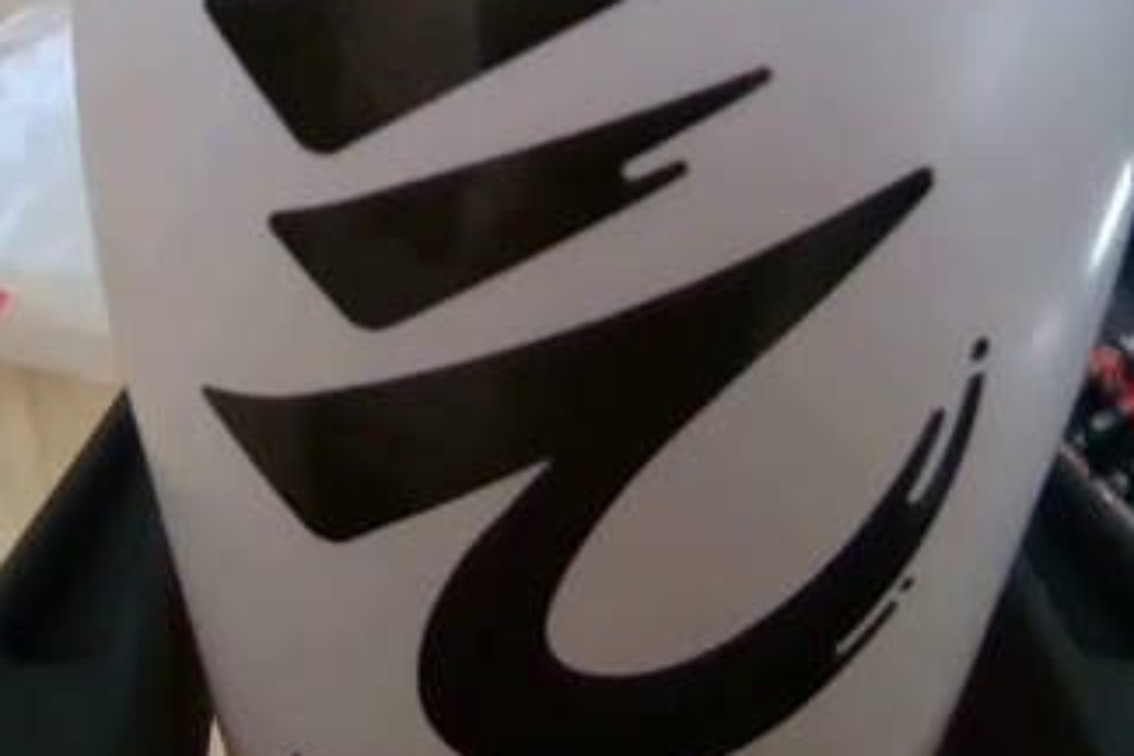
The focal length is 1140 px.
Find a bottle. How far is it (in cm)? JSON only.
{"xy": [607, 260], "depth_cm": 5.9}
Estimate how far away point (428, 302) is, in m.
0.062
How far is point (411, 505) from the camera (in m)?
0.067
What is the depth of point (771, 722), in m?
0.073
